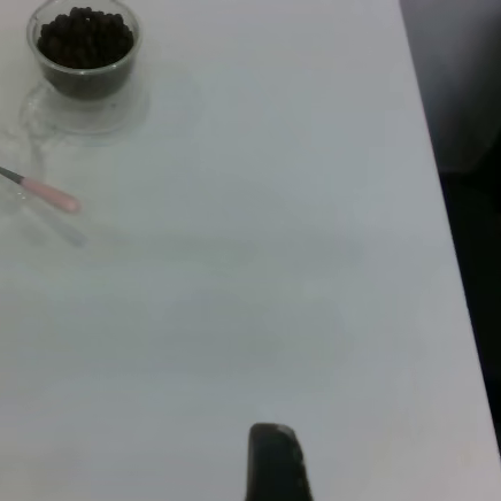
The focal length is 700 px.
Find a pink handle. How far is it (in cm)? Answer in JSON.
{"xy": [61, 200], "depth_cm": 53.8}
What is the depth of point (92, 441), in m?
0.453
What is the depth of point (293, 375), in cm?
48.1
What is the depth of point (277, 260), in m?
0.524
